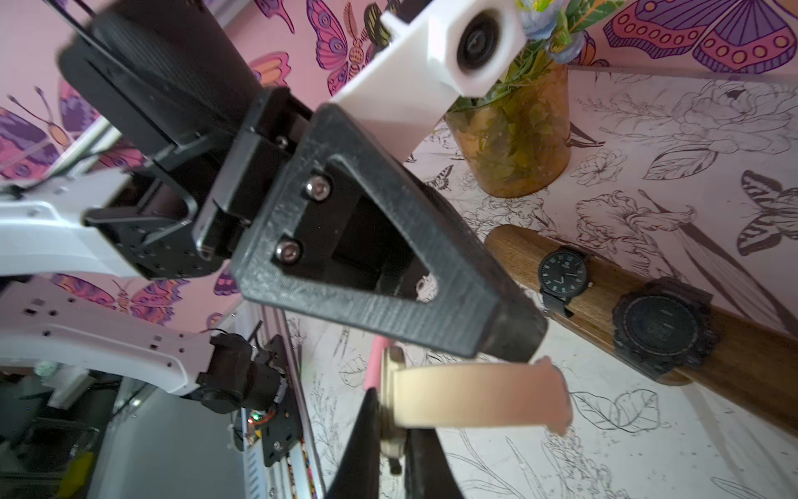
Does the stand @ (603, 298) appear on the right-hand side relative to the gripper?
Yes.
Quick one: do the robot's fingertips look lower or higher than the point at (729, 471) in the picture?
Higher.
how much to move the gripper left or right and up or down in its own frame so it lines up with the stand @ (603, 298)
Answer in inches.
Right by 6.8 inches; down by 2.1 inches.
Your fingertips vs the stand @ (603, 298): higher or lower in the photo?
Lower.
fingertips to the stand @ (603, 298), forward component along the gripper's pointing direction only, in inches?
~5.0 inches.
